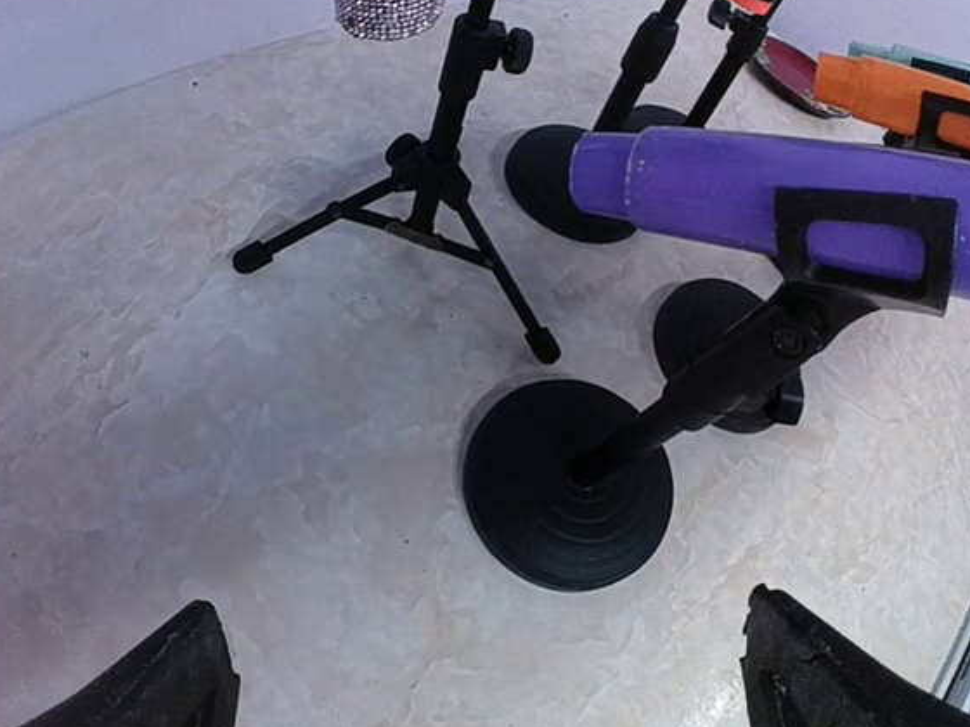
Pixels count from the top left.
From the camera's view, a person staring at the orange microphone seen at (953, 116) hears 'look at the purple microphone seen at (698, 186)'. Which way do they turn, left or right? left
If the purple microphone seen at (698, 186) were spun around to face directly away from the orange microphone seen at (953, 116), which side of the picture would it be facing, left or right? left
